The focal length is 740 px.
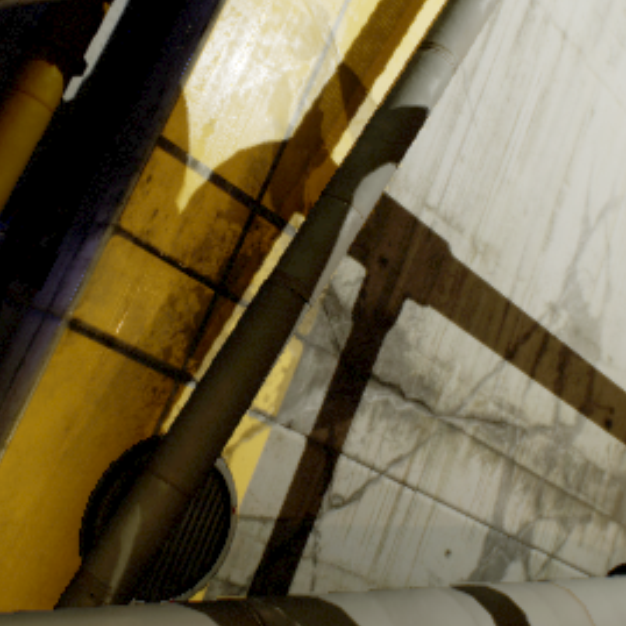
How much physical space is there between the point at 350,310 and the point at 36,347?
180cm

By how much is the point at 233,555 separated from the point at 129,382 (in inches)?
44.7

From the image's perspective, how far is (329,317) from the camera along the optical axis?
4206mm

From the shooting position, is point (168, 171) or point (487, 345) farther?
point (487, 345)

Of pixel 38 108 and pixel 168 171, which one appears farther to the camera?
pixel 168 171

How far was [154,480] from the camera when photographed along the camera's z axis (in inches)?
123

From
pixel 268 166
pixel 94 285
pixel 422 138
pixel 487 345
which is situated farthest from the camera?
pixel 487 345

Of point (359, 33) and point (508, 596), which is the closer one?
point (508, 596)

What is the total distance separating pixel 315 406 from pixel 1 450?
1.74 metres

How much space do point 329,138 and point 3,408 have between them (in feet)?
7.15

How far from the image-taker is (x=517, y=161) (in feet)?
17.0

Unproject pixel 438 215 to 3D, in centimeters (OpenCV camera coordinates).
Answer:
(74, -63, 471)

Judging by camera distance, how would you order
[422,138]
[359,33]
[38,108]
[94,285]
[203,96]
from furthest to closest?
[422,138], [359,33], [203,96], [94,285], [38,108]

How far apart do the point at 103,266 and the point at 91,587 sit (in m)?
1.32

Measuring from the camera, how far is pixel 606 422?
623cm

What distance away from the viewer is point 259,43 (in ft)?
12.0

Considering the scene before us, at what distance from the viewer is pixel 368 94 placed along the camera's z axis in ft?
13.8

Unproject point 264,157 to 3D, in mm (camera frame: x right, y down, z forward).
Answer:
(-269, -819, 3778)

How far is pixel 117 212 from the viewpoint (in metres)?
3.27

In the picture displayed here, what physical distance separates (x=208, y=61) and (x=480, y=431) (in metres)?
3.05

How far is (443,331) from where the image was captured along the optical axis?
15.9 feet

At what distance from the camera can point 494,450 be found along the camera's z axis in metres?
5.33

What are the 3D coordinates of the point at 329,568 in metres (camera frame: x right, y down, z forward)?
(0.05, 1.41, 4.42)
